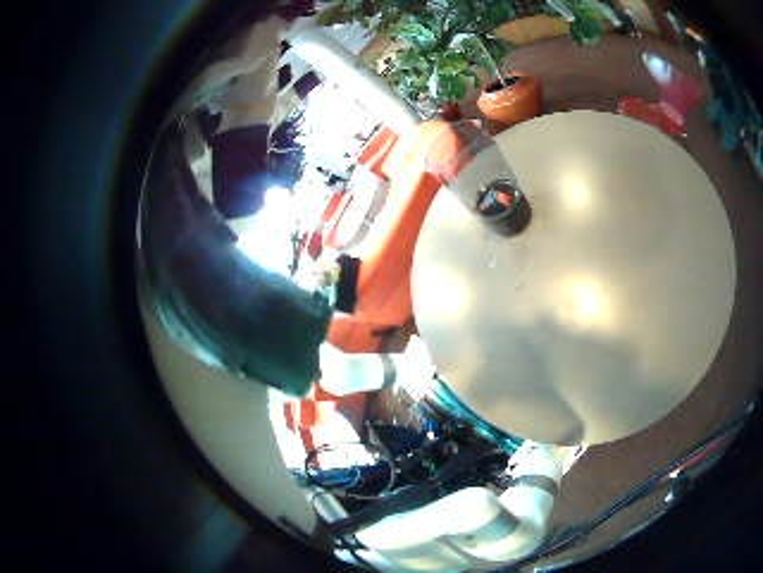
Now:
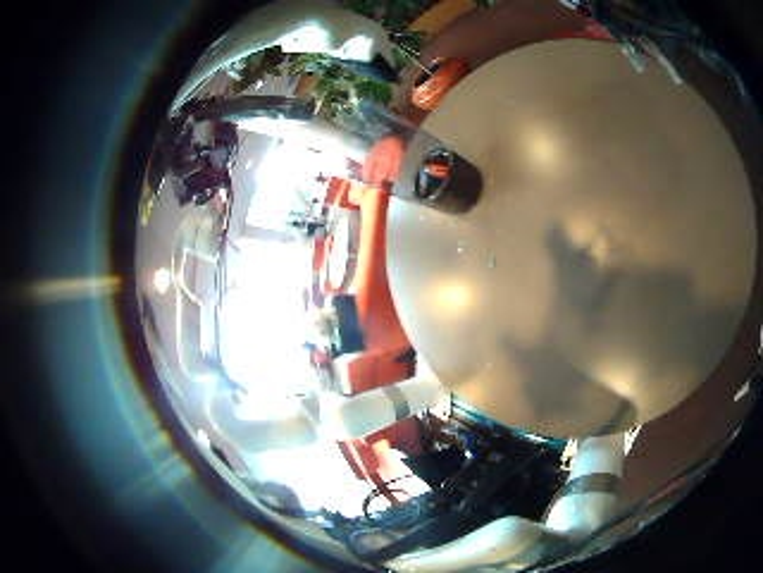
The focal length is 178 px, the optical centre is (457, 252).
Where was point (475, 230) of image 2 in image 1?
[511, 255]
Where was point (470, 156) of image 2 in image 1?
[528, 193]
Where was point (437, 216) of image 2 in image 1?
[483, 230]
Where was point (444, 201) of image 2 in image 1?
[497, 224]
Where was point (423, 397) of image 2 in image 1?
[404, 374]
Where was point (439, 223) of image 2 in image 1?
[482, 237]
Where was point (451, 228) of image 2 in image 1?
[491, 245]
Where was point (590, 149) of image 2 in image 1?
[622, 231]
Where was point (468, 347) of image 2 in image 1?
[472, 345]
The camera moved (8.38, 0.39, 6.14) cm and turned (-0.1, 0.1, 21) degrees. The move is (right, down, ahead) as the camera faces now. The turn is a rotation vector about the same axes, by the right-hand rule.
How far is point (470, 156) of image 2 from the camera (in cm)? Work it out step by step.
Match in image 1: (528, 193)
Lens distortion: small
With the camera's turn undone = (528, 193) rotated by (0.1, -0.1, -21) degrees = (502, 171)
Shift in x = 502 - 470 = 32 px
Pixels from centre = 502 - 457 = 45 px
Depth = (focal length × move right - pixels from centre × move ahead) / shift = (178 × 8.38 - 45 × 6.14) / 32 = (1491.64 - 276.3) / 32 = 1215.34 / 32 = 38.0 cm
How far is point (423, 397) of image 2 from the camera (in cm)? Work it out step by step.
Match in image 1: (404, 374)
Lens distortion: too large to triangulate
Depth by eye ≈ 36.9 cm
